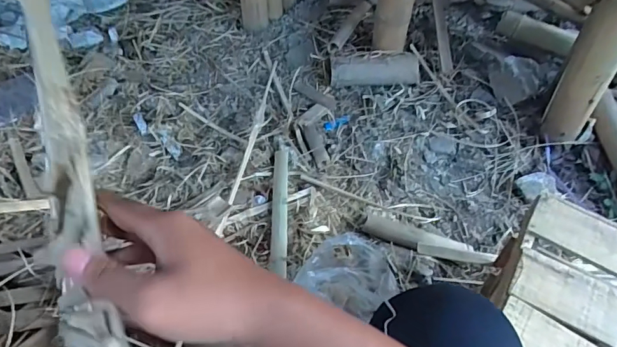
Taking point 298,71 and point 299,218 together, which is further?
point 298,71

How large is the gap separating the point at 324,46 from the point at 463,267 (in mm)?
774

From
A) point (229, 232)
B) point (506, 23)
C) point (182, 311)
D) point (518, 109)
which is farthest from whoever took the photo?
point (506, 23)

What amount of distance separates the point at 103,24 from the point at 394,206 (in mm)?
1096

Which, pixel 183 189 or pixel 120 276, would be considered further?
pixel 183 189

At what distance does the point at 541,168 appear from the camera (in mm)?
1142

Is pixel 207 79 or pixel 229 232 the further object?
pixel 207 79

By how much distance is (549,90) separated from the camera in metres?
1.295

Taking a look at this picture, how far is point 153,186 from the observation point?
106.1 centimetres

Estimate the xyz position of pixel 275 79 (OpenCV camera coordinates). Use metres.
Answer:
(-0.096, -0.275, 1.338)

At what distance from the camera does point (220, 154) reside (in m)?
1.143

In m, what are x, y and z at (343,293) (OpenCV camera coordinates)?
(0.065, 0.223, 0.847)

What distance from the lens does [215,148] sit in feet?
3.823

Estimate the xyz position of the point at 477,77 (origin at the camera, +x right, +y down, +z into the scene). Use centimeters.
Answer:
(50.6, -28.9, 136.9)

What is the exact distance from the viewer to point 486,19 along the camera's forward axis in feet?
5.222

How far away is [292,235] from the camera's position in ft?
3.247

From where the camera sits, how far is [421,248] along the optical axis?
0.878 metres

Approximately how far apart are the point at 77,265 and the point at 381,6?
1.183m

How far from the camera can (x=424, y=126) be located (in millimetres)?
1234

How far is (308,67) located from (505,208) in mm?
672

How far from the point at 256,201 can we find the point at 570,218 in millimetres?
629

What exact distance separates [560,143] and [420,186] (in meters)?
0.391

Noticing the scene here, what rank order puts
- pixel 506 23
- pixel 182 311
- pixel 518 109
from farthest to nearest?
pixel 506 23
pixel 518 109
pixel 182 311
